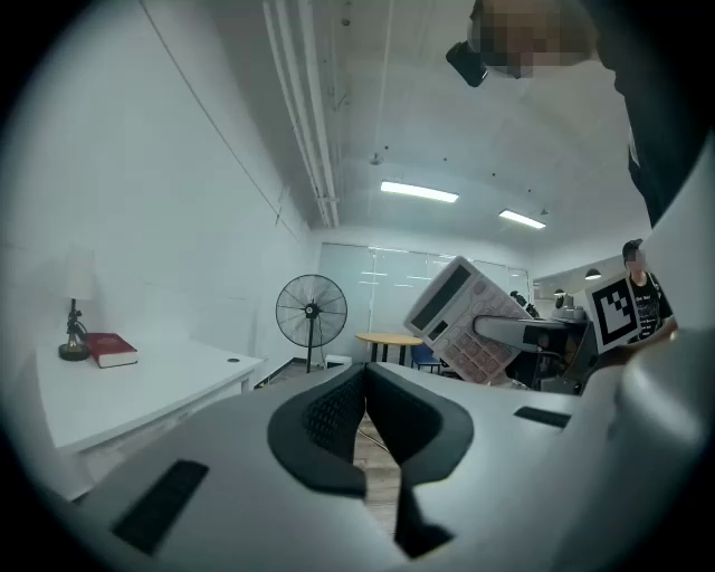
Operator: How far is point column 399, row 275 located from the calculator near column 460, row 320 (meters)? Just the number.
Robot: 3.11
Operator: If I'm looking through this camera, how far away is point column 274, row 255 (meters)? Just the number.
Robot: 1.95
Operator: From this vantage point, how far off is the calculator near column 460, row 320 (meters)? Just the number.
Robot: 0.18
Operator: what depth is point column 482, row 380 at
Use meters. Just the number.
Robot: 0.17
Operator: Point column 451, row 180 or point column 249, row 238: which one is farther away from the camera?
Robot: point column 451, row 180
